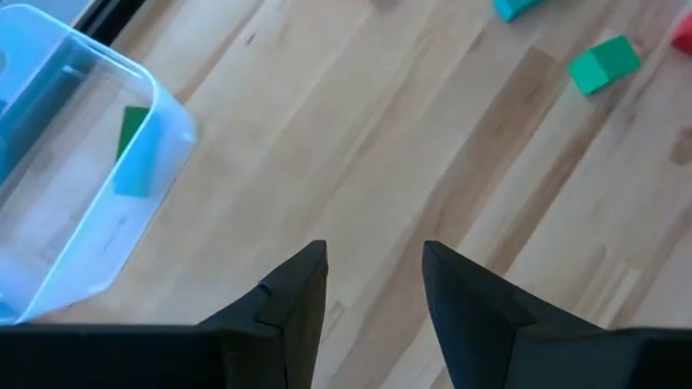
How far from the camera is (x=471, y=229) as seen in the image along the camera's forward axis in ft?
0.97

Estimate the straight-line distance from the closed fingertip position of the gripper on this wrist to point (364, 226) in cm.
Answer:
19.0

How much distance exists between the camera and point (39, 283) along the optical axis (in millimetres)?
304

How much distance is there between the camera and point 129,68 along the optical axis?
1.000ft

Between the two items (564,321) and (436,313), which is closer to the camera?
(564,321)

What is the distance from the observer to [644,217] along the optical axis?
0.29 metres

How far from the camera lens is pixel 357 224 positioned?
300 millimetres

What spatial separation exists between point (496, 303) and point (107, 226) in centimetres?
33.7

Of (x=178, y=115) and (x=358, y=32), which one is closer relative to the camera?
(x=178, y=115)

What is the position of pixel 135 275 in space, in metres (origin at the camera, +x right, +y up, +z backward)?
(-0.186, -0.067, -0.303)

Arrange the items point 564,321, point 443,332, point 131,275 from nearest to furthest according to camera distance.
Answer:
point 564,321, point 443,332, point 131,275

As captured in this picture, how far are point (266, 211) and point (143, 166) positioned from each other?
0.10 meters

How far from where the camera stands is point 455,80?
1.011 ft

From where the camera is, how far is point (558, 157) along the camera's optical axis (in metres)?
0.30

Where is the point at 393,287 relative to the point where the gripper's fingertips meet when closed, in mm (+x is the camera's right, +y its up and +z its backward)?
(27, -56, -184)

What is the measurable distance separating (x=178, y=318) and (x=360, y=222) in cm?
17.7

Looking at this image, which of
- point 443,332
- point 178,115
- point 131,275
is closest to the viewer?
point 443,332

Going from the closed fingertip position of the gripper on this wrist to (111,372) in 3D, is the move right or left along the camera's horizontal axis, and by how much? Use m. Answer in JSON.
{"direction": "left", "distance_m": 0.034}

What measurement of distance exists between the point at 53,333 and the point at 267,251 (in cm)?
27.1

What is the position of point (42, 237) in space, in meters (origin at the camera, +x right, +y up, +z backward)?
(-0.272, -0.035, -0.308)

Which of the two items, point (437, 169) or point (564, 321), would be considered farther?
point (437, 169)

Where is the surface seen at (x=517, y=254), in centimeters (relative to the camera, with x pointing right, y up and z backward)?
(14.1, -4.7, -29.1)

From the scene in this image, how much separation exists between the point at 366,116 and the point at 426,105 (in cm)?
5.4

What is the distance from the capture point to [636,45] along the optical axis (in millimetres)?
304

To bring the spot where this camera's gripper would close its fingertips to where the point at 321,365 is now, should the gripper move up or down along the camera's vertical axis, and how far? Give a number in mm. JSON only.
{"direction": "down", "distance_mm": 121}

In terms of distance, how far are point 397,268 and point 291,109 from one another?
167mm

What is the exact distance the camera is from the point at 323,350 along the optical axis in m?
0.29
